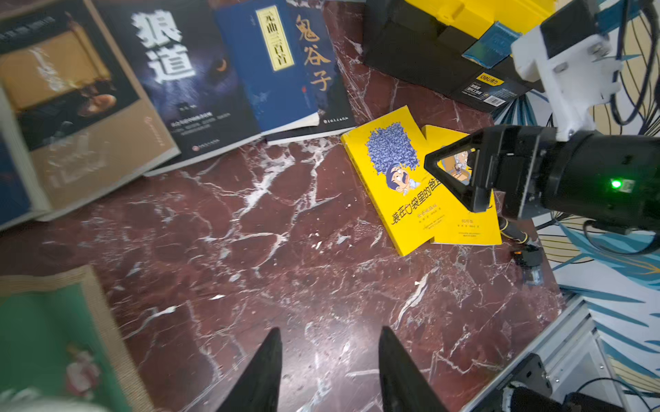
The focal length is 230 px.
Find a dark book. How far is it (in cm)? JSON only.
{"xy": [166, 33], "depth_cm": 29.9}
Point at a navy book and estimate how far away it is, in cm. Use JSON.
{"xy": [326, 83], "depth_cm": 37.7}
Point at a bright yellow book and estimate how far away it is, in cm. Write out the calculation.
Pixel: (386, 146)
Edges: (373, 120), (432, 236)
Apparent size = √((432 − 373)² + (236 − 120)²) = 130 px
Physical size ≈ 21.0 cm
Distance from the camera = focal length × physical size / apparent size = 230 × 21.0 / 130 = 37.2 cm
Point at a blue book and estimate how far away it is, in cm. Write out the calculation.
Pixel: (255, 24)
Edges: (241, 78), (302, 53)
Apparent size = √((302 − 241)² + (78 − 53)²) = 66 px
Physical size ≈ 9.3 cm
Distance from the camera = focal length × physical size / apparent size = 230 × 9.3 / 66 = 32.4 cm
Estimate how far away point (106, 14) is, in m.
0.284
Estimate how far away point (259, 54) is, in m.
0.329
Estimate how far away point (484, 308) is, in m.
0.426
